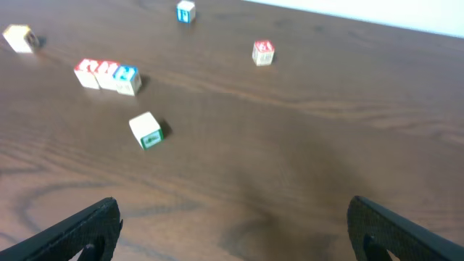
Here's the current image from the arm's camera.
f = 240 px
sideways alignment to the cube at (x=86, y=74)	left: 22 cm
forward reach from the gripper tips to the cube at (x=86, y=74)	28 cm
